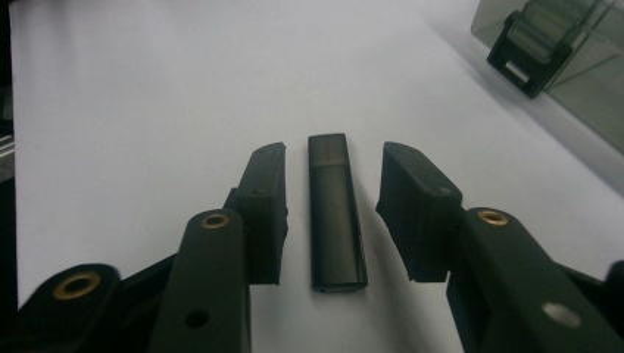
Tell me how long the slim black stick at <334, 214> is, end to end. approx. 60 mm
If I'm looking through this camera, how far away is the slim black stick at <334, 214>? approx. 107 mm
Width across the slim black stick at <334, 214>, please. approx. 15 mm
